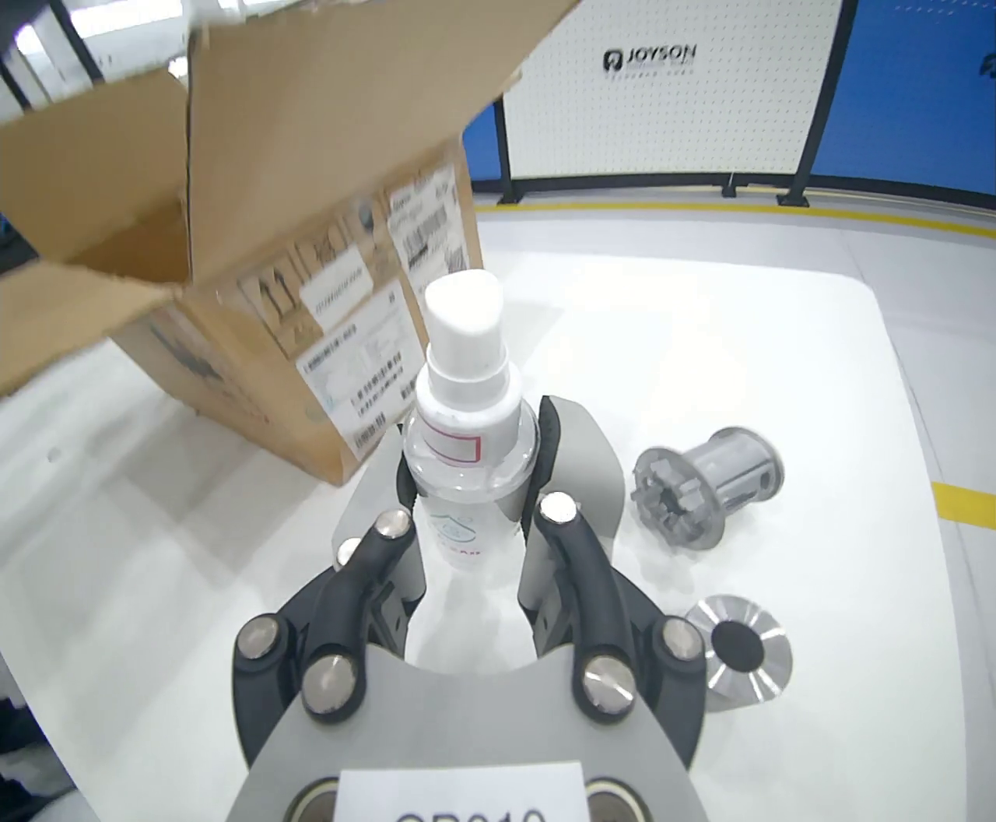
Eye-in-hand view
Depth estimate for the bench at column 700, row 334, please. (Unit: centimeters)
33.0 centimeters
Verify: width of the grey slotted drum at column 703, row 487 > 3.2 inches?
No
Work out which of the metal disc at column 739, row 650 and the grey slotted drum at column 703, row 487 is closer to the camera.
The metal disc
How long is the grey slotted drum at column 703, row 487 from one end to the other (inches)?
3.1 inches
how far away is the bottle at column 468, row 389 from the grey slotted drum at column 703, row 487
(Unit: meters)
0.160 meters
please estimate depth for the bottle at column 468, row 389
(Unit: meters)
0.078 meters
